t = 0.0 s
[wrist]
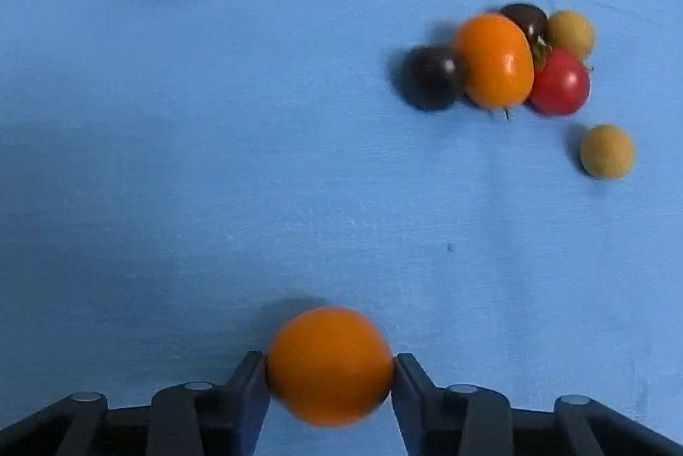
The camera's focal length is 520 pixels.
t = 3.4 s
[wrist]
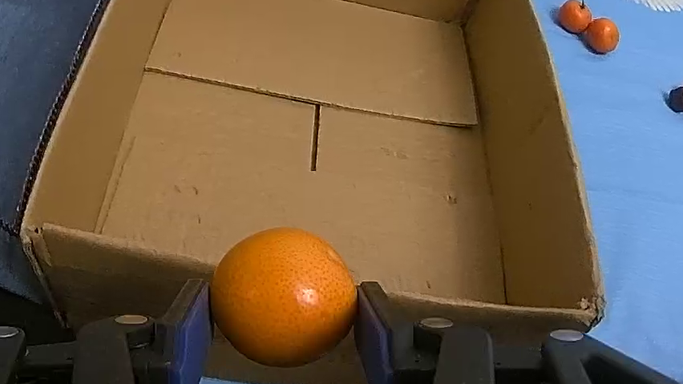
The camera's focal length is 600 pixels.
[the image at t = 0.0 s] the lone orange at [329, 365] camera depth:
0.132 m
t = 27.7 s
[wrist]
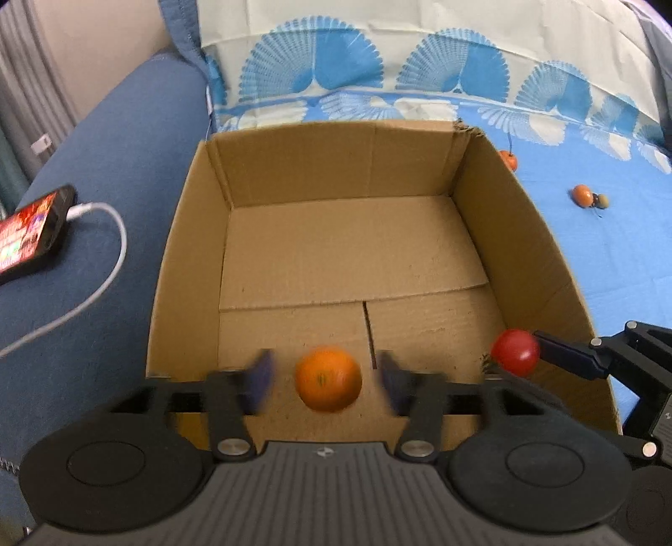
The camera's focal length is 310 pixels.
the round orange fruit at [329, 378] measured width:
0.029 m
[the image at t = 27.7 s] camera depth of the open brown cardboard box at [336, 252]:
0.313 m
